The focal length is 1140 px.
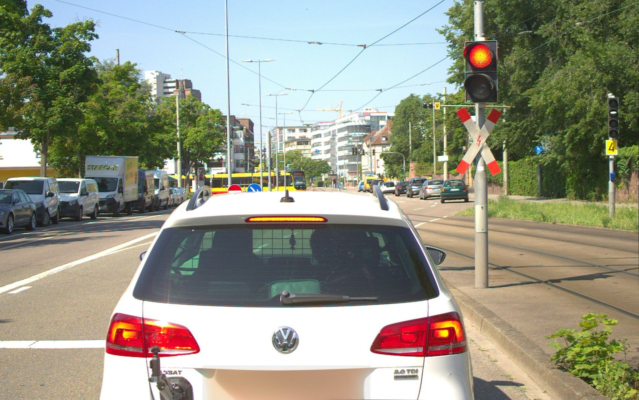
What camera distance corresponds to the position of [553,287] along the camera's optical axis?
46.9 ft

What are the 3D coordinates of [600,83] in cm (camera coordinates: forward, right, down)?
(5204, 1292, -510)

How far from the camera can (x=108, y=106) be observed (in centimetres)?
6354

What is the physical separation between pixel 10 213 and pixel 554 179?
3890 cm

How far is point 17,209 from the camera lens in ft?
123

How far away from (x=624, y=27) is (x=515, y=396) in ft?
172

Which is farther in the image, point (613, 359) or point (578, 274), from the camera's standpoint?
point (578, 274)

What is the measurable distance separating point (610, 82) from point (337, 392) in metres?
49.2

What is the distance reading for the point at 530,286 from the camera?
46.8ft

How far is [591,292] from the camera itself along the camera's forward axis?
13509mm

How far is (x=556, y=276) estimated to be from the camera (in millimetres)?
15828

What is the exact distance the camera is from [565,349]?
26.2 ft

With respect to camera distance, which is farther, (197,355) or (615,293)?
(615,293)

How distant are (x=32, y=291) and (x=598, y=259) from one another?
29.9ft

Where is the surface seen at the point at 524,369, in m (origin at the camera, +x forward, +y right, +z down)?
(9.05, 1.65, 1.37)

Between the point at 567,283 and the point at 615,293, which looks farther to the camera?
the point at 567,283

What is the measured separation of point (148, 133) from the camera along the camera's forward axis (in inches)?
2949

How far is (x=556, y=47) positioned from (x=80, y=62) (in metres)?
23.7

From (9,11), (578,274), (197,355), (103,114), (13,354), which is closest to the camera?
(197,355)

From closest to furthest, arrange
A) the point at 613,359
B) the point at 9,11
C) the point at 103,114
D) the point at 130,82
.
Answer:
1. the point at 613,359
2. the point at 9,11
3. the point at 103,114
4. the point at 130,82

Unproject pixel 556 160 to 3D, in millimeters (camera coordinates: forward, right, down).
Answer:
(59730, 12513, -1819)

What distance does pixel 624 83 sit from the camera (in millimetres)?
61994

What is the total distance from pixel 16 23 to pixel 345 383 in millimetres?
30632
